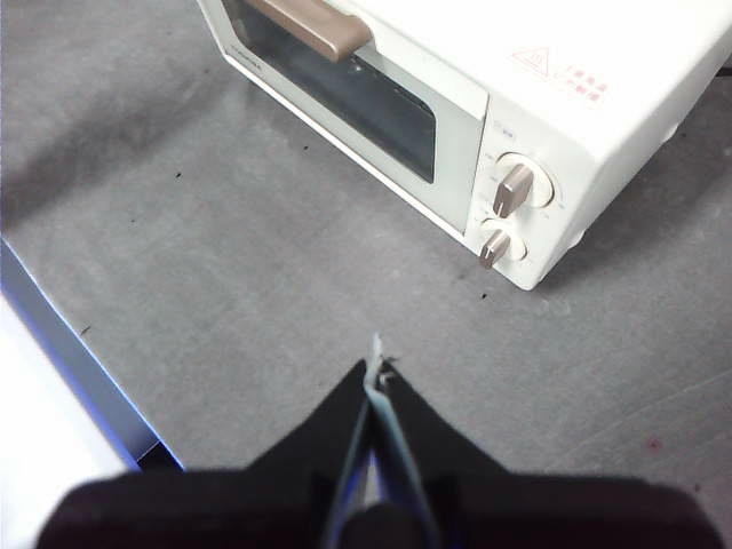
### please estimate depth for pixel (509, 445)
[1] 0.794 metres [2] 0.084 metres [3] 0.376 metres [4] 0.178 metres
[3] 0.376 metres

### What's the range from the camera to pixel (344, 281)?
[1] 0.433 metres [2] 0.801 metres
[1] 0.433 metres

### Could you tell me how far apart the oven at (480, 103) and pixel (607, 55) really are?
[1] 0.062 metres [2] 0.035 metres
[1] 0.062 metres

### Depth estimate for the oven at (480, 103), please.
[1] 0.121 metres [2] 0.178 metres [3] 0.387 metres [4] 0.263 metres
[4] 0.263 metres

### Distance from camera to pixel (46, 73) minus distance to pixel (607, 55): what is it?
[1] 0.296 metres [2] 0.582 metres
[1] 0.296 metres

### Which is closer to the camera if you compare pixel (235, 166) and pixel (437, 379)?
[1] pixel (437, 379) [2] pixel (235, 166)
[1] pixel (437, 379)

